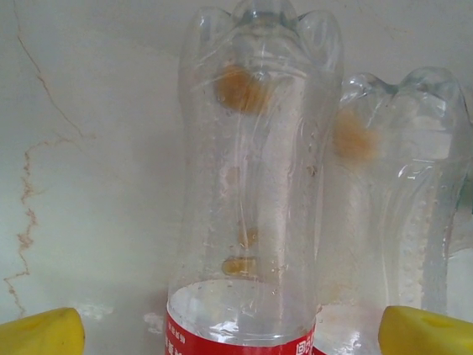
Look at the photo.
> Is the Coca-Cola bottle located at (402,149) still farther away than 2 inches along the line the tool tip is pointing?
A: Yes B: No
A
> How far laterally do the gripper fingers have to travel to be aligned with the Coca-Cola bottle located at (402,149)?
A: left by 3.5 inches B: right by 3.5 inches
B
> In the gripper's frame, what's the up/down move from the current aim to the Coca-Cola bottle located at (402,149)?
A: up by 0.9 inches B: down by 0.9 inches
A
